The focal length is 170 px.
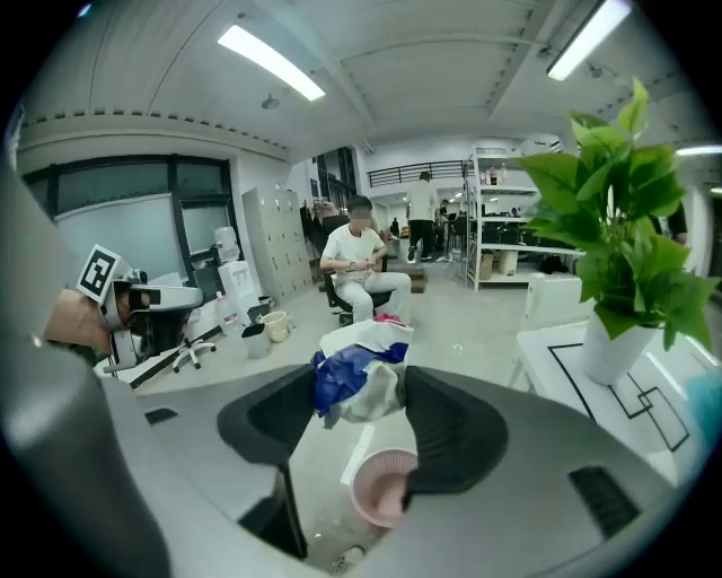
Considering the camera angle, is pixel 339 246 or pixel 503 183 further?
pixel 503 183

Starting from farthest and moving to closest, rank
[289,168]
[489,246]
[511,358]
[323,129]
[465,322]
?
1. [289,168]
2. [323,129]
3. [489,246]
4. [465,322]
5. [511,358]

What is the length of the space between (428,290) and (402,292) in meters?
1.35

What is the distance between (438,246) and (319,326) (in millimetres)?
3676

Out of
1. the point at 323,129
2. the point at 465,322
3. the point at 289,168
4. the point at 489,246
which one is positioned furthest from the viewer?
the point at 289,168

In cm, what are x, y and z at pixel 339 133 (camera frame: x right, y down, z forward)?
(-43.5, -278.9, 249.8)

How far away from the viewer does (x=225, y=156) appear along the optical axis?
1.88 metres

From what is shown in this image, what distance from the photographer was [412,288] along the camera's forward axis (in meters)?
2.48

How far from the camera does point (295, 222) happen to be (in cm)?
282.5

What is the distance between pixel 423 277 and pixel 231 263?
2775mm

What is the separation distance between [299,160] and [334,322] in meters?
3.31

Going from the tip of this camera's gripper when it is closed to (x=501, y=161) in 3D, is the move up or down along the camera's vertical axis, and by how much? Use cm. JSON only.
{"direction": "up", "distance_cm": 169.7}

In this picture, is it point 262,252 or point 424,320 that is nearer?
point 424,320

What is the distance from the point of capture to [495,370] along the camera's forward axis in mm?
936

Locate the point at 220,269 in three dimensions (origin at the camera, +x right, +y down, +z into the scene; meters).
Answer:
(-1.838, -0.209, 1.819)

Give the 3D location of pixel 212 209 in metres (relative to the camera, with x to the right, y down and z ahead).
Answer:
(-2.378, -1.205, 2.039)

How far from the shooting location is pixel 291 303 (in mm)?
2639

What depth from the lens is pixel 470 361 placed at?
3.538 feet

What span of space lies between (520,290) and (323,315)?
2.83m

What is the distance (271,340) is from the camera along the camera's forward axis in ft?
5.38

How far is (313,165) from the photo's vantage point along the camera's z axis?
3867 mm

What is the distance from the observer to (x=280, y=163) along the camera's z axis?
2827 millimetres

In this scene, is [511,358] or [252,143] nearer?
[511,358]

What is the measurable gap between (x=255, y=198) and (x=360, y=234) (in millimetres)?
1920

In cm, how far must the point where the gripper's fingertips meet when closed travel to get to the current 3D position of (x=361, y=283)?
132.4

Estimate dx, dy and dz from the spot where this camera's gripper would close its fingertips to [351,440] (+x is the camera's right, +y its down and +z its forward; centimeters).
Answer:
(-5.1, 75.0, 59.0)

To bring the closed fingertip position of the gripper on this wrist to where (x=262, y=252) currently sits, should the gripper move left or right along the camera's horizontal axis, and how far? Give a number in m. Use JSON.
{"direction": "left", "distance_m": 1.540}
